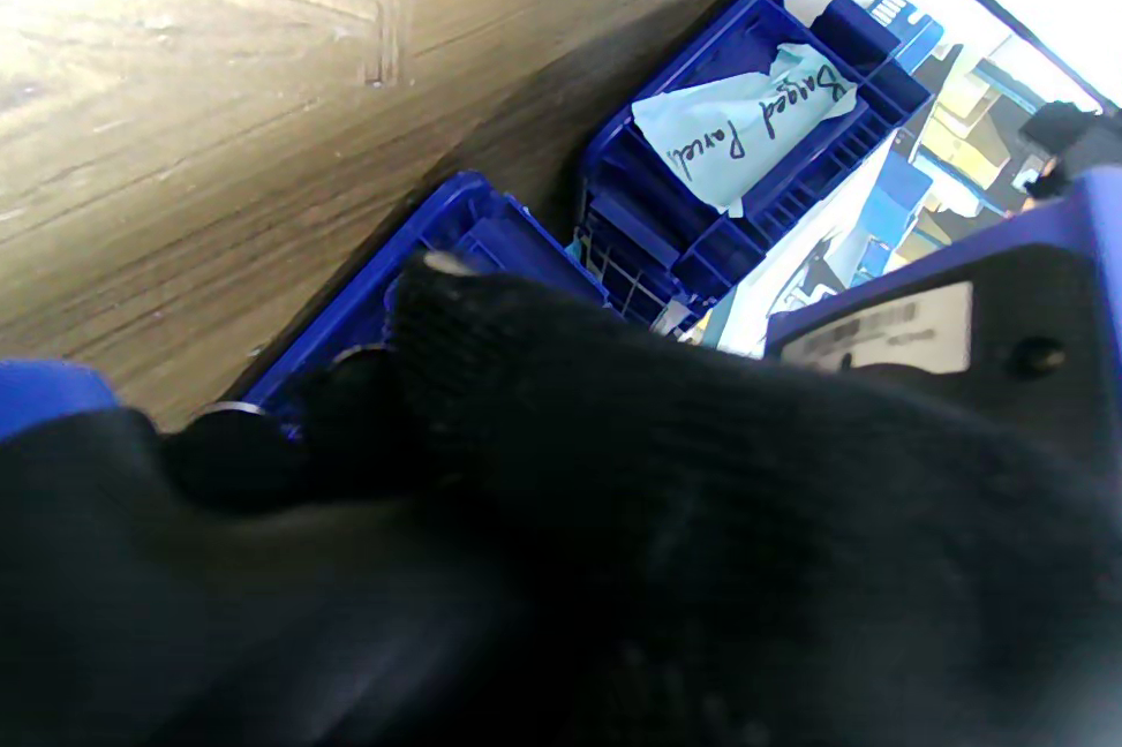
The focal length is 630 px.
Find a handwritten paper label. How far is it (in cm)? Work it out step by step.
Position in the image: (740, 123)
Opposite edges: (673, 172), (808, 45)
Span in pixels = √((808 − 673)² + (172 − 45)²) = 185 px
Actual span ≈ 12.6 cm
Depth = focal length × actual span ÷ span in pixels = 630 × 12.6 ÷ 185 = 42.9 cm
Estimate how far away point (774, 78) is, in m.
0.415
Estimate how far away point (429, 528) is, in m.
0.074
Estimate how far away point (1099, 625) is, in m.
0.061
